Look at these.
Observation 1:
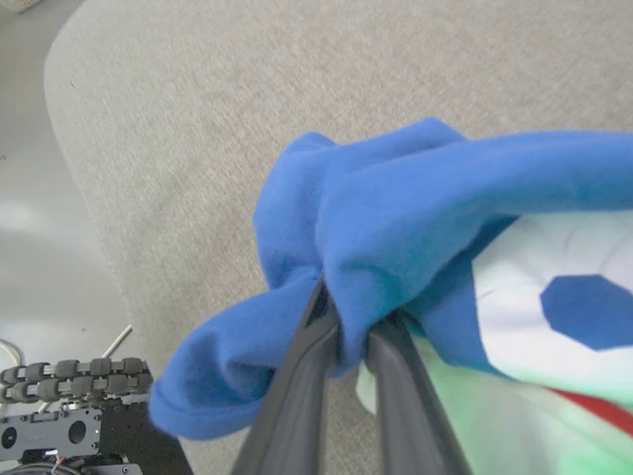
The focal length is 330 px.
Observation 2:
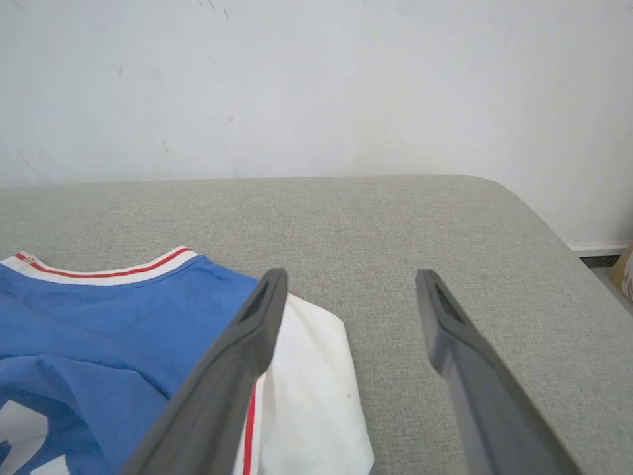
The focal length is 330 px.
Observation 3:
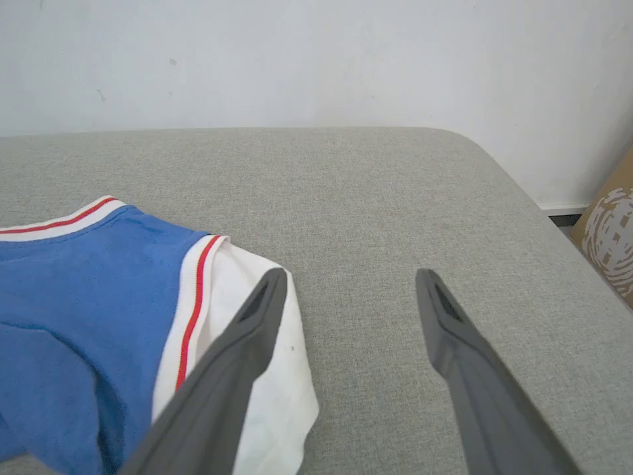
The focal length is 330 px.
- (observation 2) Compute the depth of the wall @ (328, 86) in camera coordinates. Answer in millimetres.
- approx. 544 millimetres
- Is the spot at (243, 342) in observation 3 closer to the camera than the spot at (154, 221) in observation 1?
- yes
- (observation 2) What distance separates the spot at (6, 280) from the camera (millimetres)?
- approx. 305 millimetres
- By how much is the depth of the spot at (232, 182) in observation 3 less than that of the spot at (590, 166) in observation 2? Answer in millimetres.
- 275 millimetres
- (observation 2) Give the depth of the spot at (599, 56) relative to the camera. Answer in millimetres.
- approx. 479 millimetres
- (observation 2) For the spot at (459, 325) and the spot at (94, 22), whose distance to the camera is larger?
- the spot at (94, 22)
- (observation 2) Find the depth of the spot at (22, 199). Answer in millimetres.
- approx. 466 millimetres
